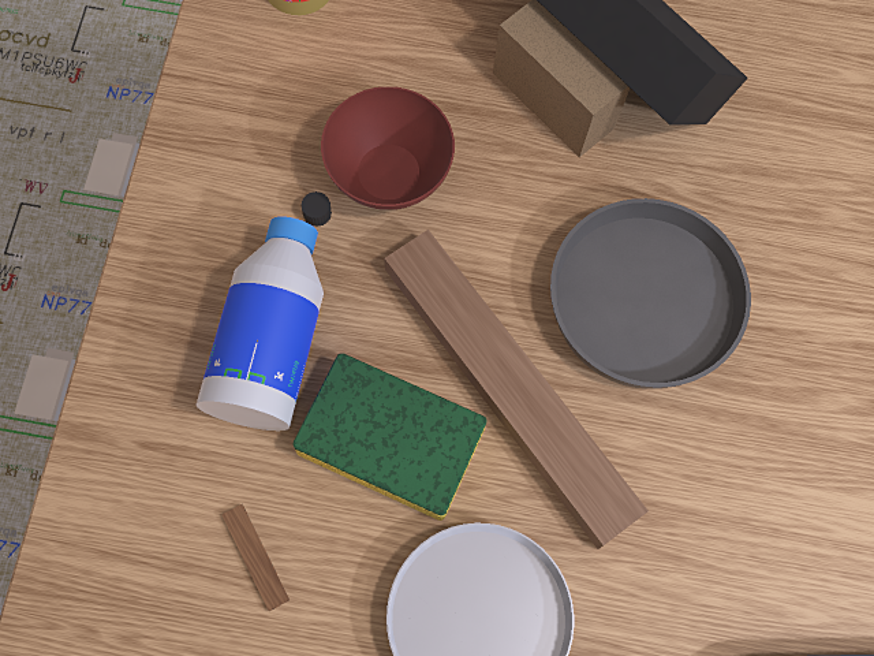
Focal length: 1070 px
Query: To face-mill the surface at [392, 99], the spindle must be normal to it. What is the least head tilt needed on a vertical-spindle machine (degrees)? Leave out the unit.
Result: 71
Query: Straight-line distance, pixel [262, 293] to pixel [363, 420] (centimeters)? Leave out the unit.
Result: 9.4
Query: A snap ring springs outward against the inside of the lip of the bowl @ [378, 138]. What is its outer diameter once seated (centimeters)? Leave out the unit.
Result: 8.1
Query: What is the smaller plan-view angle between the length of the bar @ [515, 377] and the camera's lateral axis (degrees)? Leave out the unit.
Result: 54
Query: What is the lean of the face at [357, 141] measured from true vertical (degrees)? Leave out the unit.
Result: 38
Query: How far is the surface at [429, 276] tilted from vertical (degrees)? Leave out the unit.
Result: 90
